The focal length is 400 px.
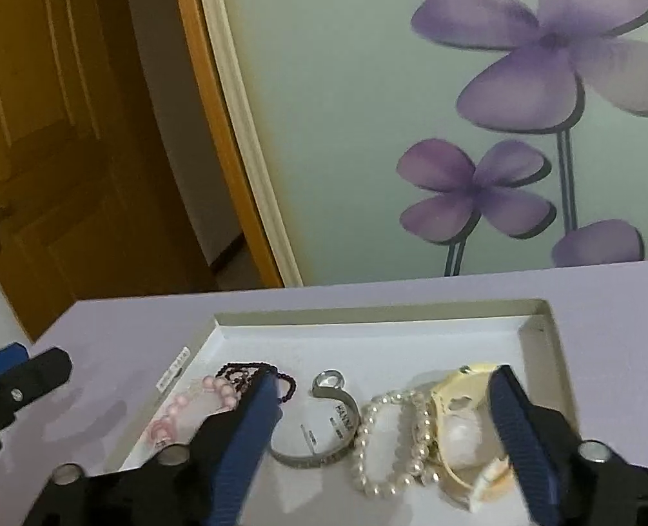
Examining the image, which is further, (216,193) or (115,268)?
(216,193)

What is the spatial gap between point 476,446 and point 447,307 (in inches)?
4.61

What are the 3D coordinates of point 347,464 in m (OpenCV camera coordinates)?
(0.011, 0.124, 0.223)

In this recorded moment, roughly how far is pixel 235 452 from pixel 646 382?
0.258 m

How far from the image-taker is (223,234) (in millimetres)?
2353

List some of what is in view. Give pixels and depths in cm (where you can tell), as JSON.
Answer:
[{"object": "cuff", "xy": [468, 428], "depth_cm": 21.8}, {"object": "beaded bracelets", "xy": [191, 408]}, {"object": "tray", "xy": [385, 314], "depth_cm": 31.4}, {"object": "bangle", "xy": [320, 434]}, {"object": "pearl strand", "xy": [385, 447]}]

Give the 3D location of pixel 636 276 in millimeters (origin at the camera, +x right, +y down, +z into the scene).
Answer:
(281, 10, 280)

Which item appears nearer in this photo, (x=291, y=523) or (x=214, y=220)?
(x=291, y=523)

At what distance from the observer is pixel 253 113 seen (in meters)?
0.684

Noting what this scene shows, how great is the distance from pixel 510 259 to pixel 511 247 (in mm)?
26

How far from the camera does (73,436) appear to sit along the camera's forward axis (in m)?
0.306

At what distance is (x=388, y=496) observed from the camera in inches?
7.66

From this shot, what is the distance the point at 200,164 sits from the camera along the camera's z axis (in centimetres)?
215.2

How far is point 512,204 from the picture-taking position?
0.628 m

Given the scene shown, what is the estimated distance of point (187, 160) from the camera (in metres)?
2.030

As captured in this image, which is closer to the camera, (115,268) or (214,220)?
(115,268)

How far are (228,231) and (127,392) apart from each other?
2.139 meters

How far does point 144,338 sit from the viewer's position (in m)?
0.432
